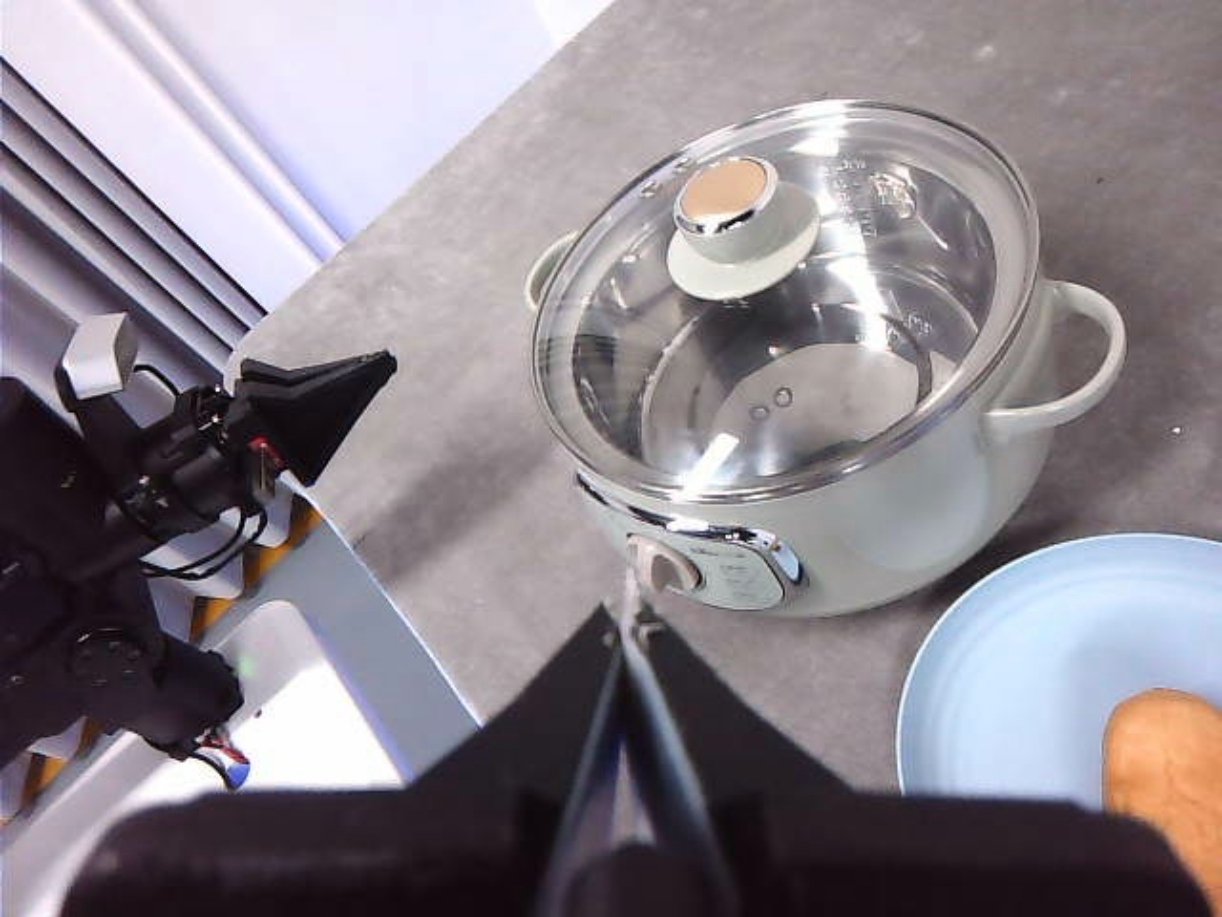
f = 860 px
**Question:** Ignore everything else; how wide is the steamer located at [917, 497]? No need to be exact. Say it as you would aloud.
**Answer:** twenty-three centimetres

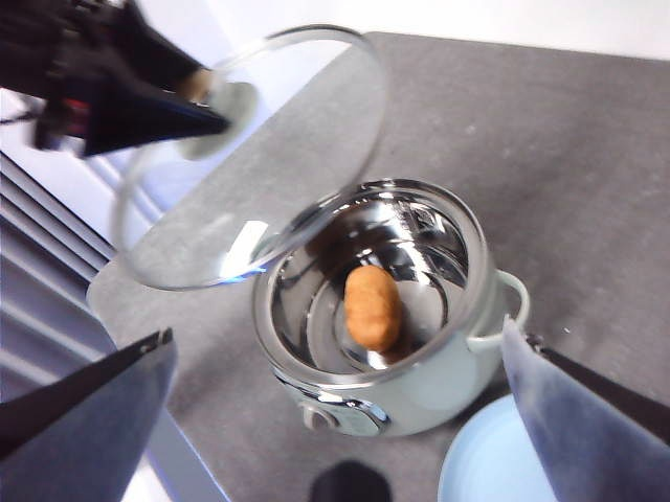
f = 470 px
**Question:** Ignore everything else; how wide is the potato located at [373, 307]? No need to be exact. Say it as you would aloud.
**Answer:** five centimetres

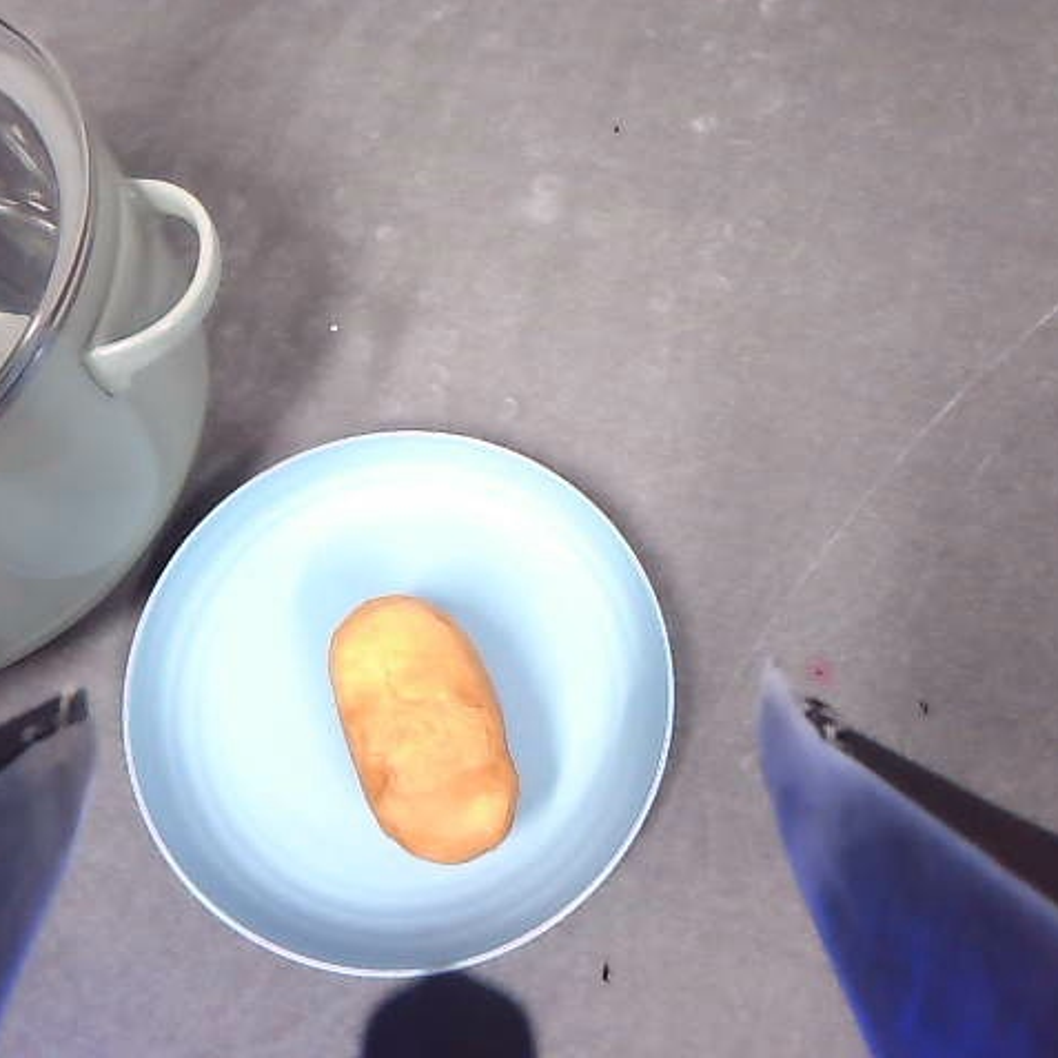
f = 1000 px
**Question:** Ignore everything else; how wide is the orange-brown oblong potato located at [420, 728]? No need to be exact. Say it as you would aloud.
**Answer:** five centimetres

